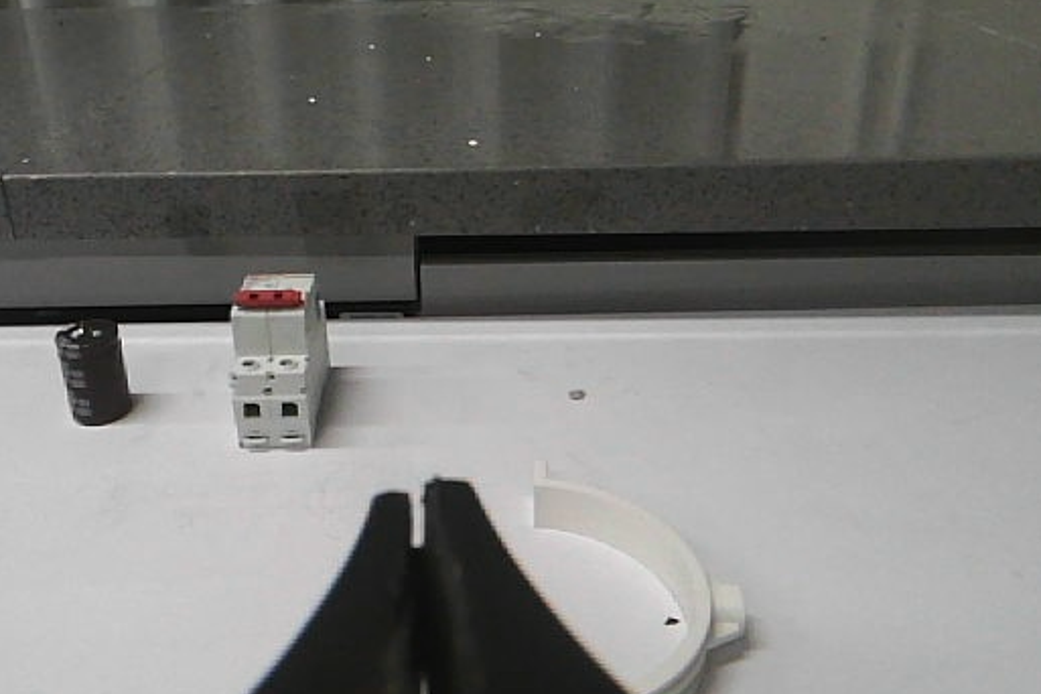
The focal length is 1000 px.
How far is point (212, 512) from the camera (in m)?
0.436
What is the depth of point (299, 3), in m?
1.109
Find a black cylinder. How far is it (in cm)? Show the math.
Pixel: (88, 345)
Endpoints: (83, 321), (105, 422)
Span in pixels = √((105 - 83)² + (422 - 321)²) = 103 px
Real span ≈ 5.2 cm
Distance = focal length × real span / span in pixels = 1000 × 5.2 / 103 = 50.5 cm
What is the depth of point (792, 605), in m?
0.373
